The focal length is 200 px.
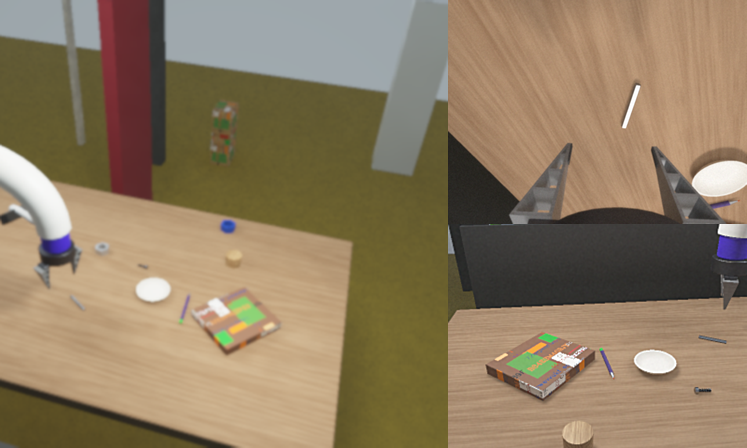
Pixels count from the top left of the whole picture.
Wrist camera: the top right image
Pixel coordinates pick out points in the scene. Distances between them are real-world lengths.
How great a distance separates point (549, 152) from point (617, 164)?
0.097m

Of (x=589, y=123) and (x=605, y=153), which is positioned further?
(x=605, y=153)

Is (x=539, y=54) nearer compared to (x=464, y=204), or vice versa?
(x=539, y=54)

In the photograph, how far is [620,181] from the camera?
30.2 centimetres

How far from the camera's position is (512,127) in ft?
0.811

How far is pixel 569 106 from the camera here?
8.96 inches

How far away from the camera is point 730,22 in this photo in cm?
17.4

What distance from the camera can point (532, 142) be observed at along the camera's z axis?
0.856ft

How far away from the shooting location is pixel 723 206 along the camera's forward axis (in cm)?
33.3

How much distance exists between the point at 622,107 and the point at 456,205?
1.457 feet

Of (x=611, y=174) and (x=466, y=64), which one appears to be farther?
(x=611, y=174)

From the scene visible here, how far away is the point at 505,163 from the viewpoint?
0.285 meters

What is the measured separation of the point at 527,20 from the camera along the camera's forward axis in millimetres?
177

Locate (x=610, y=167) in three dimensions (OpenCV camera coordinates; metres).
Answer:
(0.019, 0.079, 0.284)

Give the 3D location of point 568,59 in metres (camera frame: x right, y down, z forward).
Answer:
(-0.028, -0.052, 0.196)

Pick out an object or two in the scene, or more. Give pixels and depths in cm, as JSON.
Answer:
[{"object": "bowl", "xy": [720, 178], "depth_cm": 28.5}]

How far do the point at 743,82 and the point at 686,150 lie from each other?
104 mm
